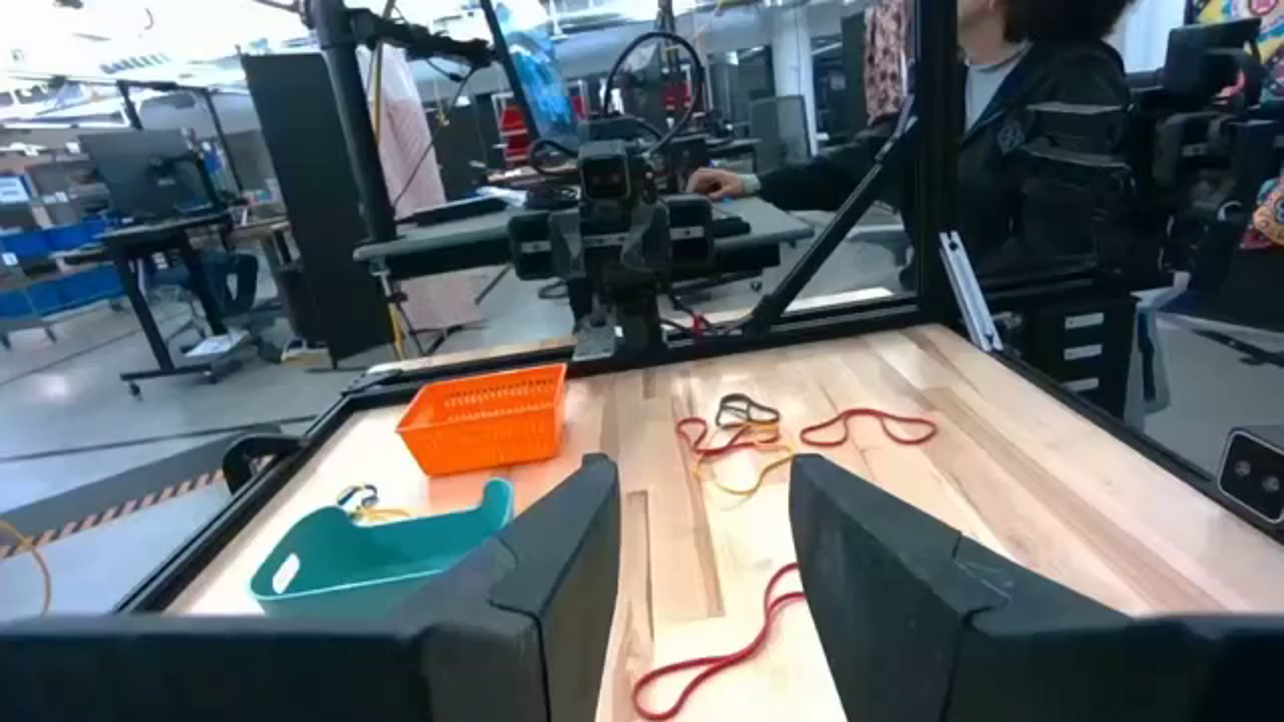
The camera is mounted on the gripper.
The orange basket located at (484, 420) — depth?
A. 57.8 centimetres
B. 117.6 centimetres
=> A.
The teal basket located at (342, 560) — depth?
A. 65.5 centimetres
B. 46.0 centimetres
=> B.
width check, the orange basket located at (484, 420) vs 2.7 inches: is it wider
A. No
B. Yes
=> B.
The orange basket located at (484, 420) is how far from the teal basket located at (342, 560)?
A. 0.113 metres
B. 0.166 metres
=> B.
